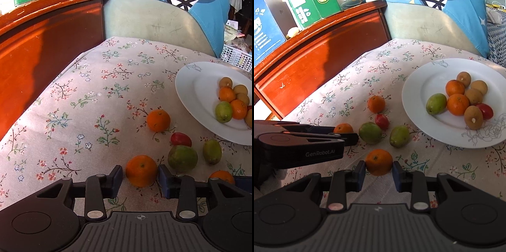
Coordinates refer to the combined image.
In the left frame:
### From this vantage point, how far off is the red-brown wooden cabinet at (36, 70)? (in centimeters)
24.9 centimeters

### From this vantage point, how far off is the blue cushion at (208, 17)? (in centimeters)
26.1 centimeters

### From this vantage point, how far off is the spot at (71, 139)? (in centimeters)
20.2 centimeters

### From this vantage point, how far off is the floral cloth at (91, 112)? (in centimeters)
23.3 centimeters

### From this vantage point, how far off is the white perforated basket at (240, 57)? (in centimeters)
89.9 centimeters

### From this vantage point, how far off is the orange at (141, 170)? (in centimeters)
14.3 centimeters

